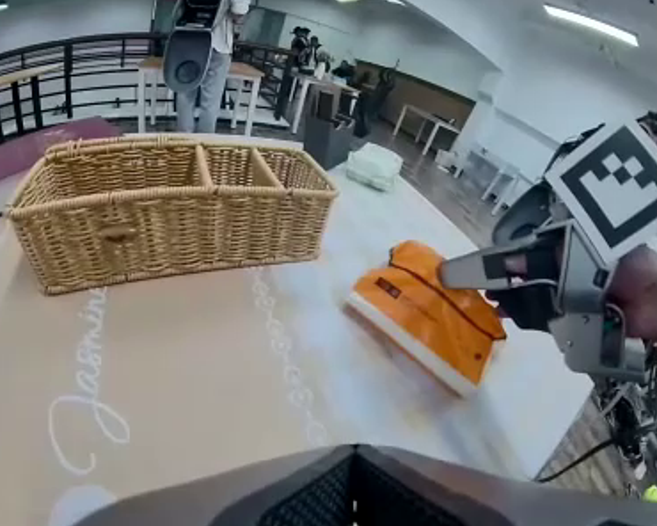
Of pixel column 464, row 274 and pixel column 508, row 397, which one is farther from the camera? Pixel column 508, row 397
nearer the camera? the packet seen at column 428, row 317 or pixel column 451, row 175 The packet seen at column 428, row 317
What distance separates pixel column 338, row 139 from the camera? 23 inches
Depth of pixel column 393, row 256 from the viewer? 10 inches
